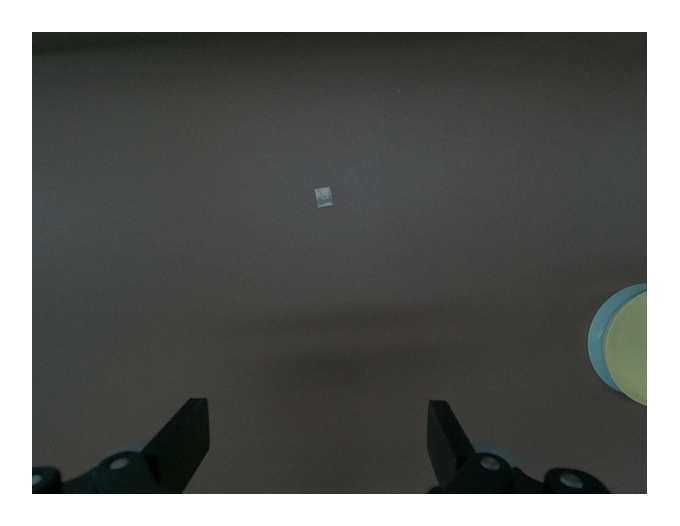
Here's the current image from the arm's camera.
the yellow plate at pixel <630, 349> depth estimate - 55.3 centimeters
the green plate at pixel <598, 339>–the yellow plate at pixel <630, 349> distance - 4.4 centimeters
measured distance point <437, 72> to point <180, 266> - 49.4 centimeters
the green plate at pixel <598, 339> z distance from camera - 56.3 centimeters
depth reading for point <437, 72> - 55.2 centimeters
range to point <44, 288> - 59.8 centimeters
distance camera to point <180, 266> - 58.9 centimeters
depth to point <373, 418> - 59.9 centimeters
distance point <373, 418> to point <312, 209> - 34.7 centimeters
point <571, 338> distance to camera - 57.9 centimeters
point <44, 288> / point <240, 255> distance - 32.8 centimeters
